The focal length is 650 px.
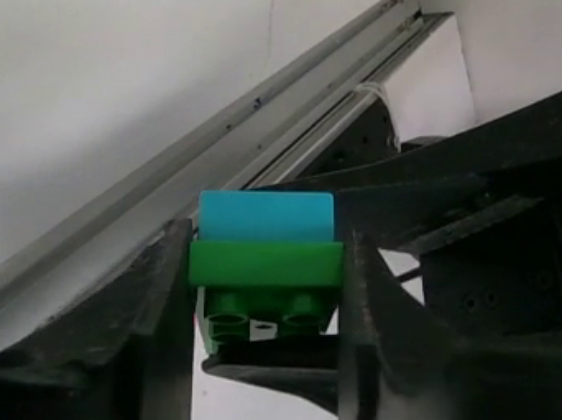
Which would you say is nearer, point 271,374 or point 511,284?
point 271,374

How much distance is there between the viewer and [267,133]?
480mm

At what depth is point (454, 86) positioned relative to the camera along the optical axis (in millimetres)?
696

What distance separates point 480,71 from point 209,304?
0.650 meters

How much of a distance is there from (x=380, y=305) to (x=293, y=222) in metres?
0.050

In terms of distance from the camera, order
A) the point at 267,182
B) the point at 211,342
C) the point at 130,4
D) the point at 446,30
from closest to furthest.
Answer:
the point at 211,342
the point at 130,4
the point at 267,182
the point at 446,30

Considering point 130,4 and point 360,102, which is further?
point 360,102

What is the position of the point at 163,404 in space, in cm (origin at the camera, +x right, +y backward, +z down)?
(-1.8, -10.3, 3.0)

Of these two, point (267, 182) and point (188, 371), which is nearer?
point (188, 371)

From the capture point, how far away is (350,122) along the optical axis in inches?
21.04

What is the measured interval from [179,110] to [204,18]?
0.208 ft

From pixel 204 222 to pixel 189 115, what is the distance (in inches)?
10.55

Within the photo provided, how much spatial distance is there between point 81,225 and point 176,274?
0.250 m

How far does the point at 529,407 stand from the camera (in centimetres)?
3.8

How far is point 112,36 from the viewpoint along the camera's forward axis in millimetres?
349

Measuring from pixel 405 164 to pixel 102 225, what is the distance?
240 millimetres

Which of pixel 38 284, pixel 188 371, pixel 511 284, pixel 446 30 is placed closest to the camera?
pixel 188 371

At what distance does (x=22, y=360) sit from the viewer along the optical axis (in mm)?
74

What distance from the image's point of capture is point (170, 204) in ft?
1.324

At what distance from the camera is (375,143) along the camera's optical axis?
562 mm

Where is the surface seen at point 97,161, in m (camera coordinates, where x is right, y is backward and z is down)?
(-0.098, -0.346, -0.026)

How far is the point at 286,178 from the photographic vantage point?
47.5 centimetres

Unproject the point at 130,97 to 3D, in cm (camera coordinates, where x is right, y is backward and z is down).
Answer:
(-8.4, -36.2, -6.3)
